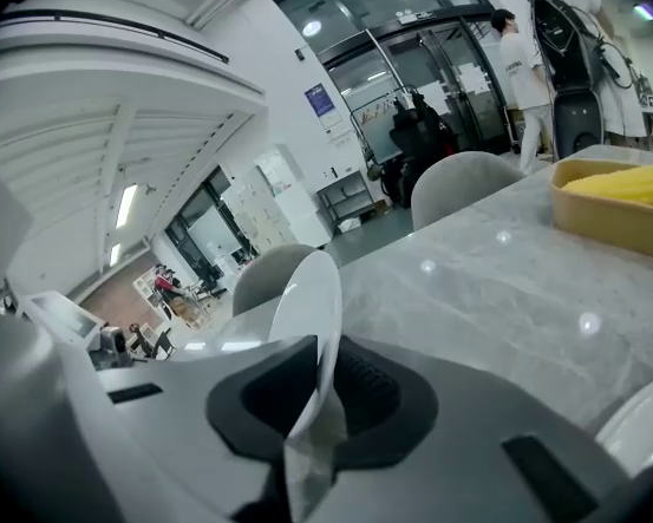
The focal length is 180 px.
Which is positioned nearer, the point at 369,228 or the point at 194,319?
the point at 369,228

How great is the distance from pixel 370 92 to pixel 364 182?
1.510 metres

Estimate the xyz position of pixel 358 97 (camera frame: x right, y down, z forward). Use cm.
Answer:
(49.2, -253.8, 209.3)

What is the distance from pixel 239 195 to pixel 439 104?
3.574 meters

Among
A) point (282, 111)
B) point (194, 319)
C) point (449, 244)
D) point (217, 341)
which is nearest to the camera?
point (449, 244)

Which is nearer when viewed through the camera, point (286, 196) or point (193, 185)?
point (286, 196)

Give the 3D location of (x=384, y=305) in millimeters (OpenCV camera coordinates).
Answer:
(60, 46, 178)

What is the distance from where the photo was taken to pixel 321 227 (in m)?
2.623

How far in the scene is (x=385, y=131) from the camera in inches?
86.83

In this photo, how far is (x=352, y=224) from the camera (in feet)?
8.655

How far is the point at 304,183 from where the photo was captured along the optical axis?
8.326ft

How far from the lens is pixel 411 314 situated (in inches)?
6.01

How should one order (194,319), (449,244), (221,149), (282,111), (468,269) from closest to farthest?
(468,269) < (449,244) < (282,111) < (221,149) < (194,319)

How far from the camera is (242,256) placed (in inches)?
165.08

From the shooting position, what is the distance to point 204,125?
80.90 inches

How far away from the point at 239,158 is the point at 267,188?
100.4 cm

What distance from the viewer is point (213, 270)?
179.19 inches

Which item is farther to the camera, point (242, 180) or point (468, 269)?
point (242, 180)

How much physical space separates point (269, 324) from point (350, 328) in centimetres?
14.3

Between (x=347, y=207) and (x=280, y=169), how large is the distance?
1205mm

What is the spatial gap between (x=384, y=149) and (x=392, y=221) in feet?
4.126

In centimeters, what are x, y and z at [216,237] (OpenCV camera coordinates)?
(-278.9, -57.0, 407.0)

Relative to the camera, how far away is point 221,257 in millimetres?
3747
